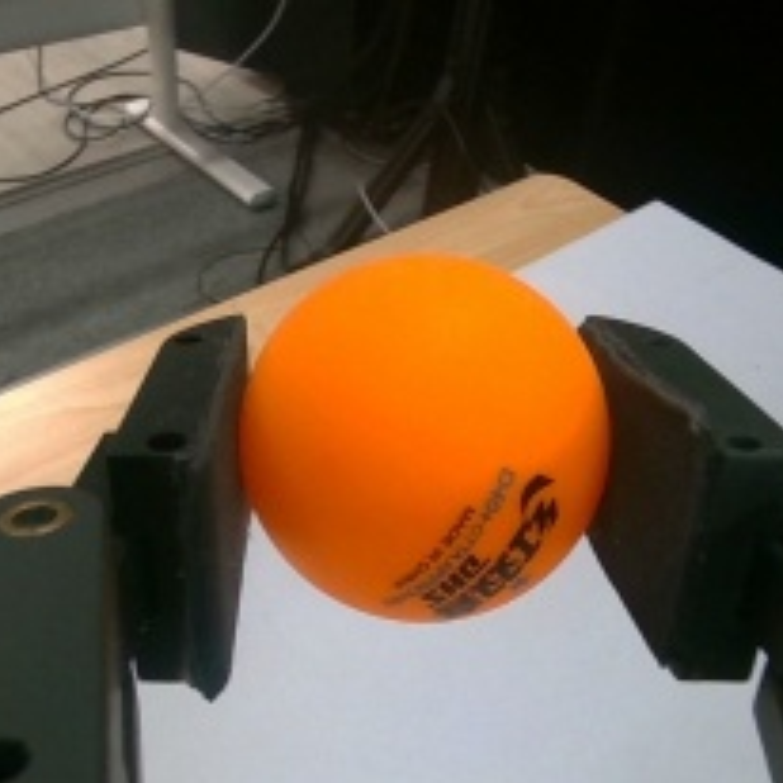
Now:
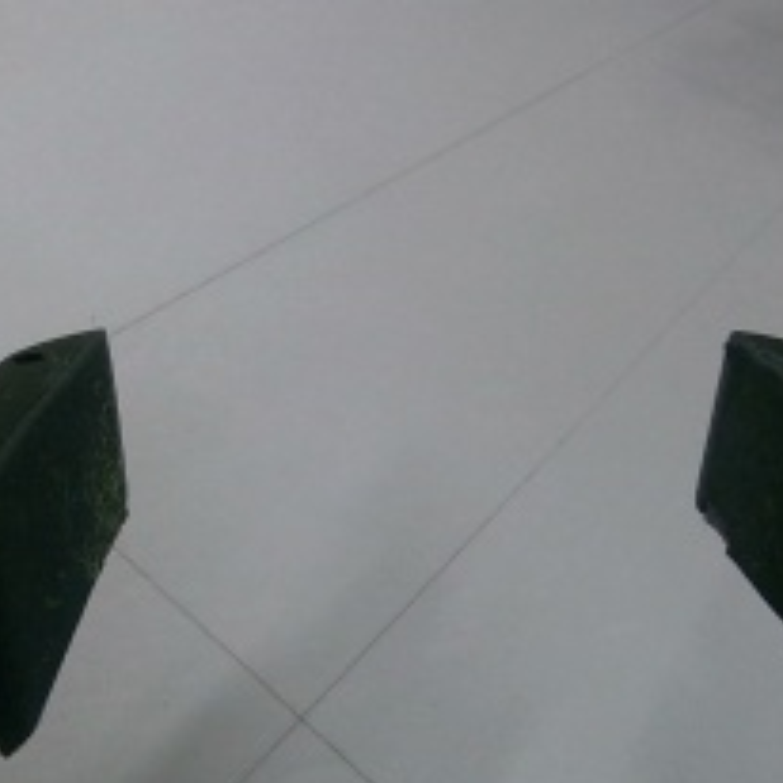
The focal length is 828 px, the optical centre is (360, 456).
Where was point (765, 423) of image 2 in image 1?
on the gripper
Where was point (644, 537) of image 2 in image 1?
out of view
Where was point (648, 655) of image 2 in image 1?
out of view
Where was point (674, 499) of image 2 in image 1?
out of view
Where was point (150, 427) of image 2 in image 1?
out of view
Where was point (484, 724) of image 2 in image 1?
out of view
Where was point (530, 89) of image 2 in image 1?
out of view
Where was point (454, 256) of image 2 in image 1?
out of view
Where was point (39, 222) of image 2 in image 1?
out of view
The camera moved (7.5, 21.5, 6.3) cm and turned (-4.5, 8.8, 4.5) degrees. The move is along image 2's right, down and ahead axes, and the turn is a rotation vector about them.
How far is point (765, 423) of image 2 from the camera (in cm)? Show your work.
Match in image 1: it moves with the camera, so can't triangulate
Depth ≈ 9.7 cm
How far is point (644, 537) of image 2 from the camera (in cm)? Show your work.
Match in image 1: out of view, so can't triangulate
Depth ≈ 17.5 cm
